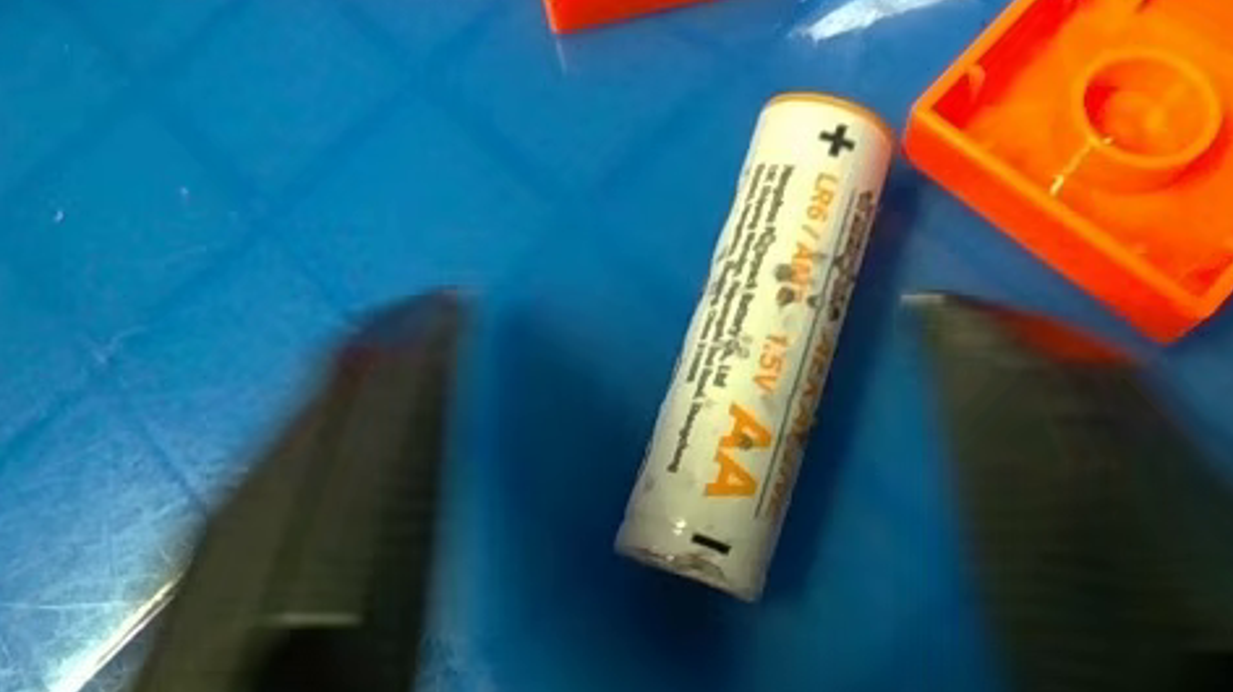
Prompt: For a person standing where the camera is and facing the same way, which hand, right or left, is nearer to the blue bin at 97,228?
Response: left

Prompt: Is it true that the blue bin at 97,228 is anywhere but the left half of the image?
Response: no

